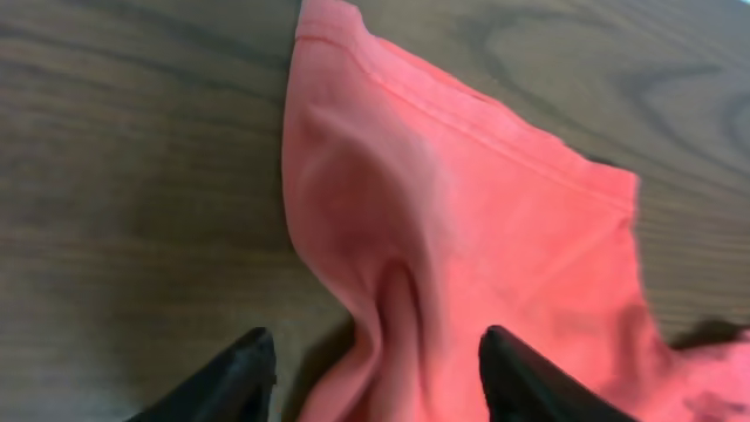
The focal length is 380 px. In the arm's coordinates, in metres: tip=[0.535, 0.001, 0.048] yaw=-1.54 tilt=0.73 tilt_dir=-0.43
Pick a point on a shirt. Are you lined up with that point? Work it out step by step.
Shirt: pixel (470, 235)
Spot straight below the gripper: (323, 325)
Offset right in the picture ≈ 0.063 m
Offset up in the picture ≈ 0.037 m
Picture right, in the arm's axes = (cos(yaw), sin(yaw)) = (cos(-1.54), sin(-1.54)) = (0.031, -1.000)
Picture up, in the arm's axes = (-sin(yaw), cos(yaw)) = (1.000, 0.031)
Move = offset right × picture right + offset up × picture up = 0.063 × (0.031, -1.000) + 0.037 × (1.000, 0.031) = (0.039, -0.062) m
Goal = tip + move = (0.535, 0.001) + (0.039, -0.062) = (0.574, -0.061) m
Distance to move = √(0.039² + (-0.062)²) = 0.073 m
Lined up (within 0.02 m)? 0.073 ≥ 0.02, so no
